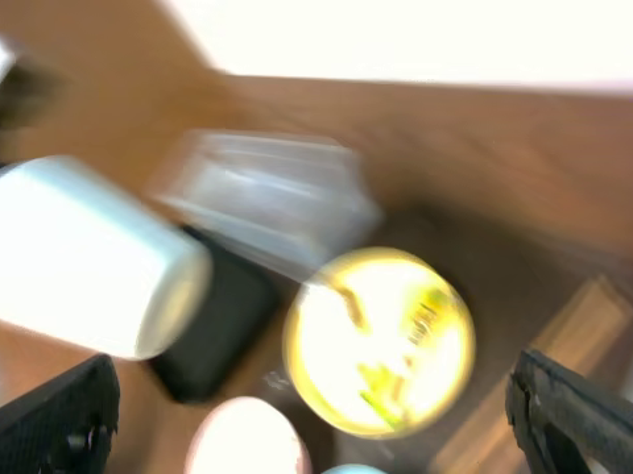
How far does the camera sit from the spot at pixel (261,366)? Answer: 0.503 m
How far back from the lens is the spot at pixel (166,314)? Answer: 0.195 m
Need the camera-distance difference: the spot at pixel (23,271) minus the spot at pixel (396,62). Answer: -0.489 m
